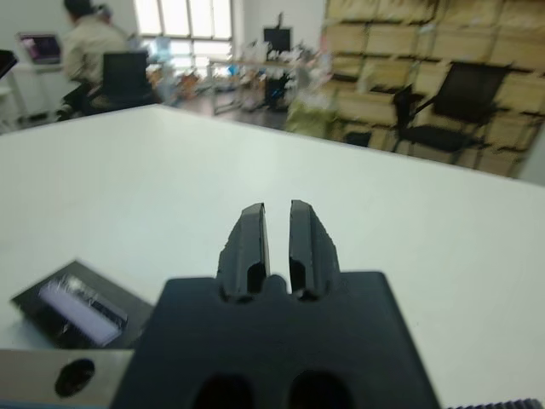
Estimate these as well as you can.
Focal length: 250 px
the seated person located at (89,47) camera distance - 1.64 metres
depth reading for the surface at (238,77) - 4.40 metres
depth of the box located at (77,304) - 0.19 metres
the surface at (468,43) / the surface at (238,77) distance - 3.51 metres
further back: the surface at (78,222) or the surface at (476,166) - the surface at (476,166)
